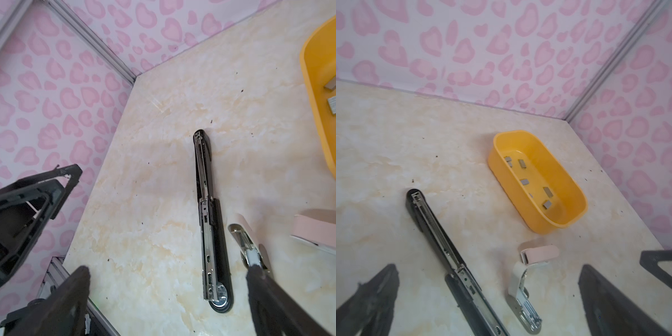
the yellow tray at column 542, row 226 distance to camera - 14.8 in
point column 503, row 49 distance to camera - 21.9 in
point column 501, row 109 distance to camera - 26.1 in
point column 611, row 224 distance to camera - 21.9 in
